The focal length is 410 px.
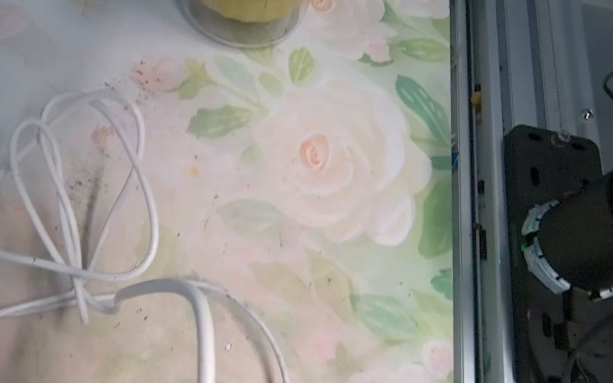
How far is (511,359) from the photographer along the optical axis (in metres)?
0.293

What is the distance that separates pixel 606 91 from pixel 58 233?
1.521 ft

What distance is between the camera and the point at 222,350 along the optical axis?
239 millimetres

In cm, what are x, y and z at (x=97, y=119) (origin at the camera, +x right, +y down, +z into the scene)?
(-15.5, -5.1, 29.1)

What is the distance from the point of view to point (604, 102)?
1.457 ft

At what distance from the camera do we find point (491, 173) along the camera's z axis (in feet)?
1.182

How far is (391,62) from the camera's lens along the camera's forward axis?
404 mm

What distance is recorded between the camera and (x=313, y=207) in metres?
0.310

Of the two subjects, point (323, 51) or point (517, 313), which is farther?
point (323, 51)

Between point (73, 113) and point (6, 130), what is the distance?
0.048 metres

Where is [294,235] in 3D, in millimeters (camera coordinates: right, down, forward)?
(-10, 30, 295)

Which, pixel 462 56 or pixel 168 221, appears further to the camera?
pixel 462 56

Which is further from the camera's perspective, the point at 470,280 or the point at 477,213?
the point at 477,213

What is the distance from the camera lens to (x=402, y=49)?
1.362 feet

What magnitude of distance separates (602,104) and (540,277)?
7.67 inches

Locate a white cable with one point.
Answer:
[204,372]

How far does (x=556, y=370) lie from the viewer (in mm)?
289

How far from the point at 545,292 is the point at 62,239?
32.5cm
